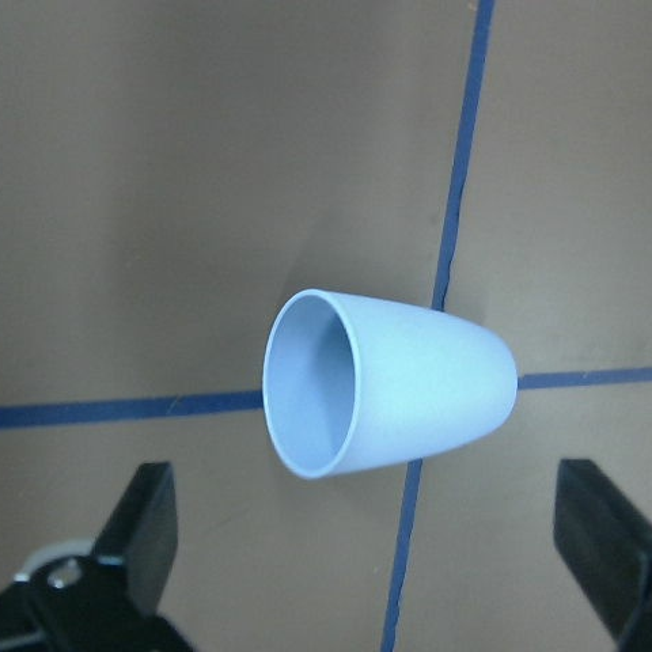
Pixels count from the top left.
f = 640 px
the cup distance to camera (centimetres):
24.0
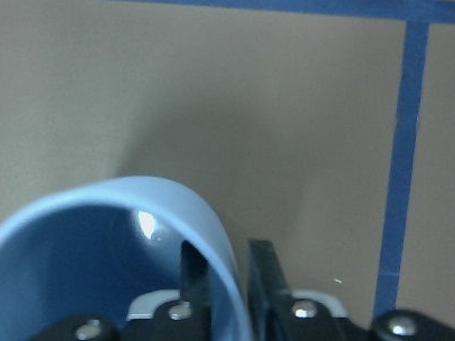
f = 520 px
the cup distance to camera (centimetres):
21.8
